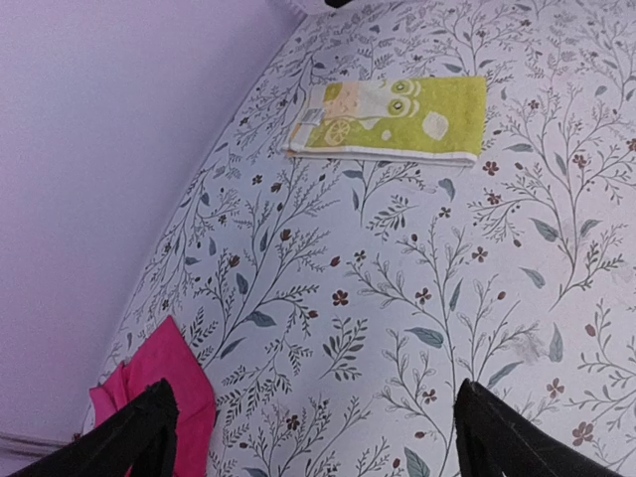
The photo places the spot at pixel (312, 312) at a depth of 32.5cm.
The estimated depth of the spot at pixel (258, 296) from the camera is 36.2cm.
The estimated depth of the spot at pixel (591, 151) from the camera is 25.4cm.
